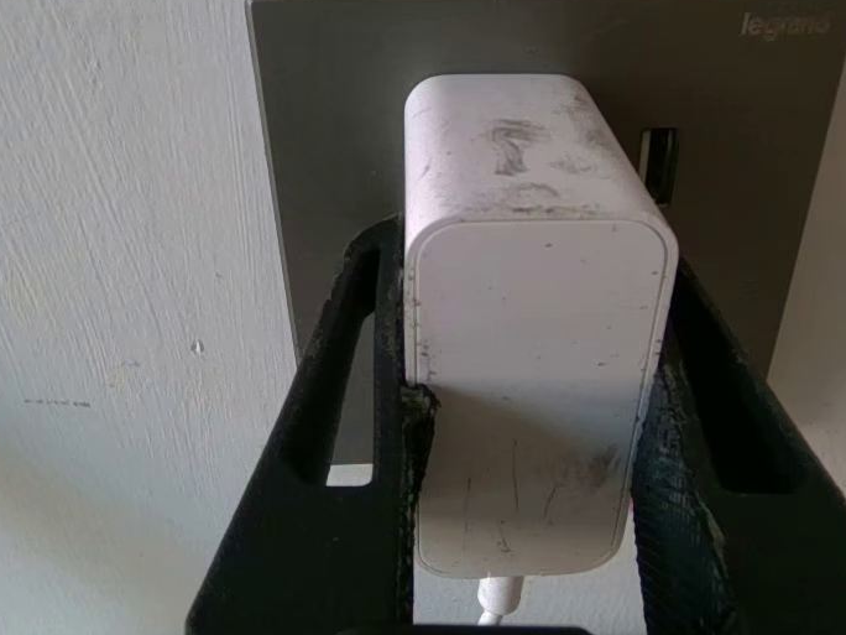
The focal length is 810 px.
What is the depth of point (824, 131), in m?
0.123
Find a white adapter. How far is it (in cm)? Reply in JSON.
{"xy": [537, 237], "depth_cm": 8.7}
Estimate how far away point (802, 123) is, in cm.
12.2
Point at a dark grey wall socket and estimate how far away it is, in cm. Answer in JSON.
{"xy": [703, 57], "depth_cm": 11.6}
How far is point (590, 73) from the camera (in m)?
0.117
